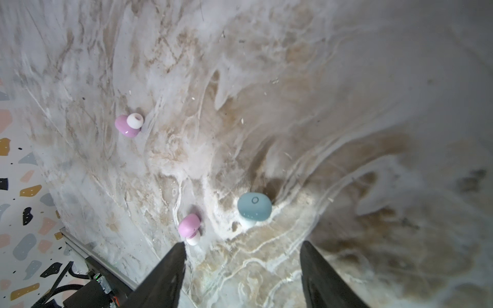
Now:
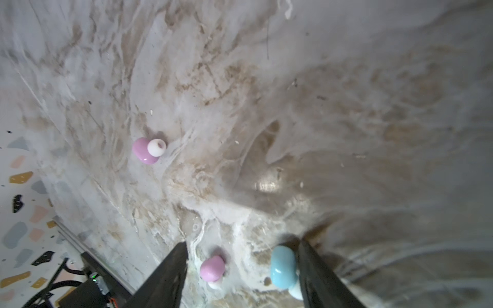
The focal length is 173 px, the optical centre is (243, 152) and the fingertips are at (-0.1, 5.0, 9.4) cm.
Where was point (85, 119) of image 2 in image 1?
[81, 116]
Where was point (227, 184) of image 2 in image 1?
[192, 140]
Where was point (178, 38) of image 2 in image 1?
[142, 21]
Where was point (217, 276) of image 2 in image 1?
[193, 230]
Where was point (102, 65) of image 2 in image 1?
[90, 61]
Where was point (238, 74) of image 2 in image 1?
[185, 39]
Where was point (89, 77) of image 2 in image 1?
[81, 75]
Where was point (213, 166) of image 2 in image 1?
[180, 127]
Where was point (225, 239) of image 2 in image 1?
[197, 195]
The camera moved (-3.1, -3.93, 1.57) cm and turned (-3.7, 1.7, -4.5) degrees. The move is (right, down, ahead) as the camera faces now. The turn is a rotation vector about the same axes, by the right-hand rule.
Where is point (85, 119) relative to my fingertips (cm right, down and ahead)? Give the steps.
Same point in image 1: (81, 116)
Lens distortion: small
With the camera's turn undone = (81, 116) rotated by (3.7, -1.7, 4.5) degrees = (72, 89)
Parallax in y = 89 − 119 = -30 px
Pixels from centre = 89 − 152 = -63 px
Depth = (focal length × move down − pixels from centre × move ahead) / parallax = (173 × (-3.93) − (-63) × 1.57) / (-30) = (-679.89 − (-98.91)) / (-30) = -580.98 / (-30) = 19.4 cm
Right of the camera ≈ -17.8 cm
Down from the camera ≈ -3.5 cm
From the fingertips = (right, down, depth) − fingertips = (-17.8, -3.5, 19.4) − (-0.1, 5.0, 9.4) = (-17.7, -8.5, 10.0) cm
Between the fingers? no
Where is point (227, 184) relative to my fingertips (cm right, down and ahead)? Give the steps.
Same point in image 1: (192, 140)
Lens distortion: small
With the camera's turn undone = (192, 140) rotated by (3.7, -1.7, 4.5) degrees = (188, 124)
Parallax in y = 124 − 184 = -60 px
Pixels from centre = 124 − 152 = -28 px
Depth = (focal length × move down − pixels from centre × move ahead) / parallax = (173 × (-3.93) − (-28) × 1.57) / (-60) = (-679.89 − (-43.96)) / (-60) = -635.93 / (-60) = 10.6 cm
Right of the camera ≈ -0.9 cm
Down from the camera ≈ 1.8 cm
From the fingertips = (right, down, depth) − fingertips = (-0.9, 1.8, 10.6) − (-0.1, 5.0, 9.4) = (-0.8, -3.2, 1.2) cm
Between the fingers? no
